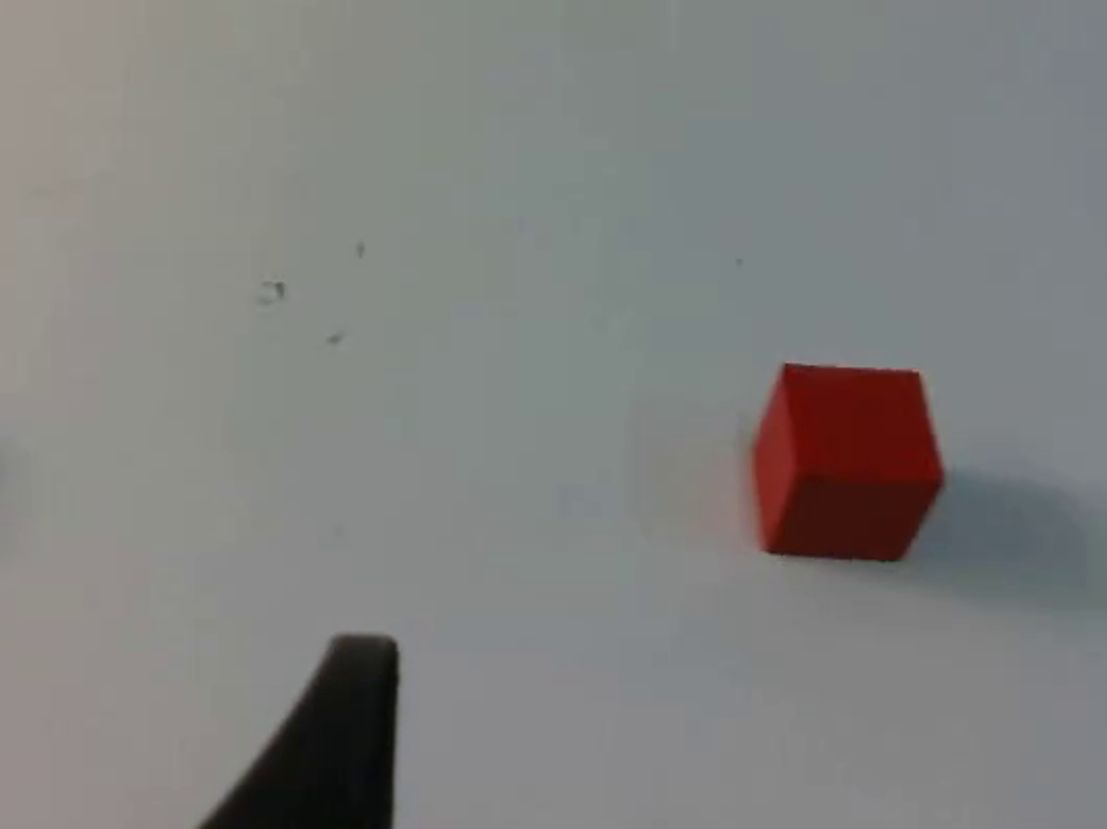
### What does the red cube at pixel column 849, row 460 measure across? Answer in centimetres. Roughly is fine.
7

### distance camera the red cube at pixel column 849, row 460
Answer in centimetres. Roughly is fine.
43

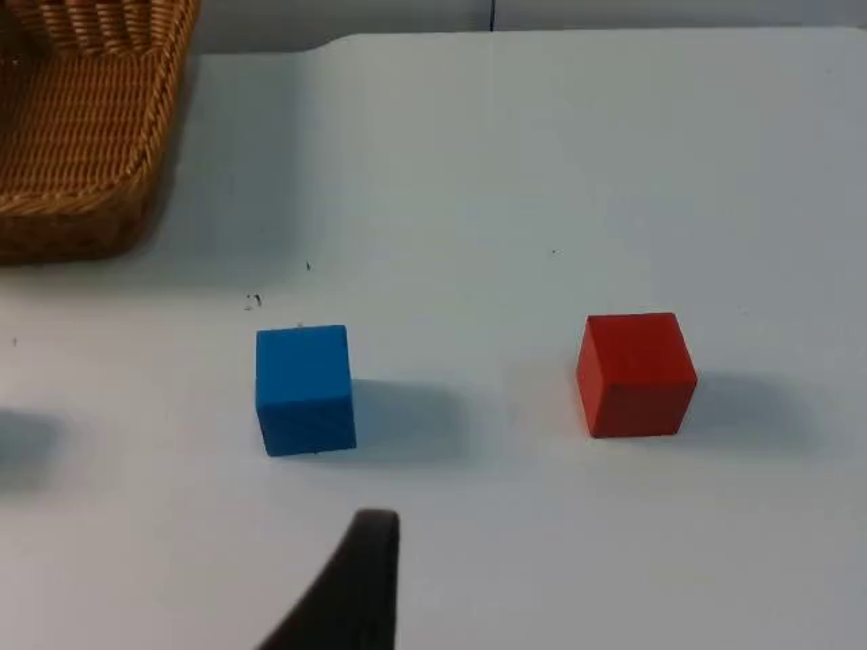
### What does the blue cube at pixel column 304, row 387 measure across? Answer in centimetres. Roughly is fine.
5

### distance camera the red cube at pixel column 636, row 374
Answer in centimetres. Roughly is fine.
43

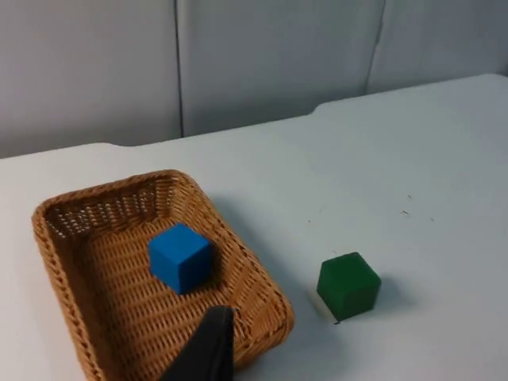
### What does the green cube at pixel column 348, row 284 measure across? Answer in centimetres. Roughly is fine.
7

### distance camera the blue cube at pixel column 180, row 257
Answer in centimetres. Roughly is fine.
53

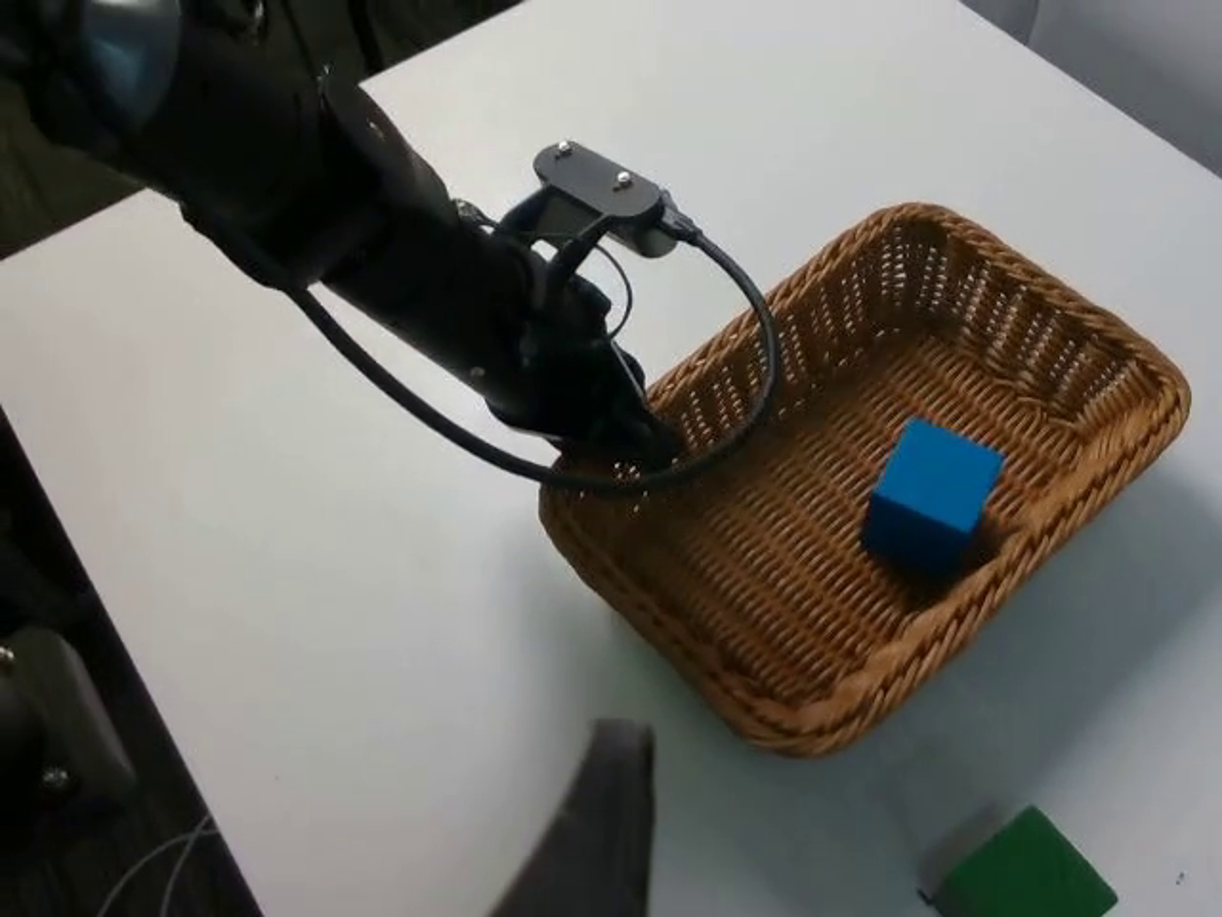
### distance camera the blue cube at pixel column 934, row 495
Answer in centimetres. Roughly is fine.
56

